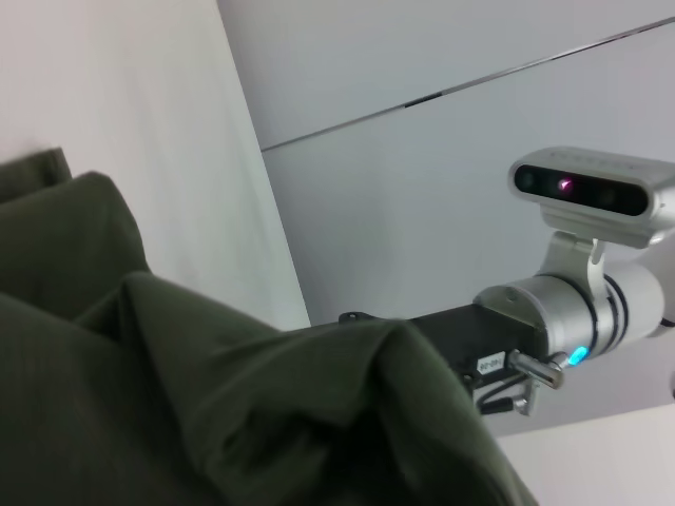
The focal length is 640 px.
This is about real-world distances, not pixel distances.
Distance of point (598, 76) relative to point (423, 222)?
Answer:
8.6 inches.
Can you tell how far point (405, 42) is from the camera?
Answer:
25.9 inches.
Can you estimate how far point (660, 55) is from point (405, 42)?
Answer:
9.5 inches.
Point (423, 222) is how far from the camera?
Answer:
27.0 inches.
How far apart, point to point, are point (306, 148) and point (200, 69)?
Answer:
6.3 inches.
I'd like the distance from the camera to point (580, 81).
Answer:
24.9 inches.
